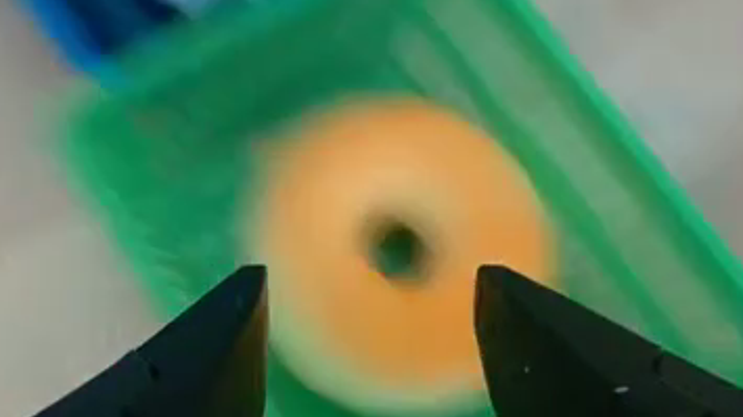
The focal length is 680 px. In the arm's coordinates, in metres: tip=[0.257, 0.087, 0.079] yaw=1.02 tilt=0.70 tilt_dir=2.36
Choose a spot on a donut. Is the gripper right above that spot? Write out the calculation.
Donut: pixel (396, 248)
Spot straight below the gripper: (310, 323)
Gap right in the picture ~ 0.022 m
Gap up in the picture ~ 0.019 m
Picture right, in the arm's axes = (cos(yaw), sin(yaw)) = (cos(1.02), sin(1.02)) = (0.523, 0.852)
Picture up, in the arm's axes = (-sin(yaw), cos(yaw)) = (-0.852, 0.523)
Move = gap right * picture right + gap up * picture up = 0.022 * (0.523, 0.852) + 0.019 * (-0.852, 0.523) = (-0.005, 0.029) m
Target = tip + move = (0.257, 0.087) + (-0.005, 0.029) = (0.252, 0.116) m
Length of the move = sqrt((-0.005)**2 + 0.029**2) = 0.029 m
Lined up (within 0.02 m)? 0.029 >= 0.02, so no
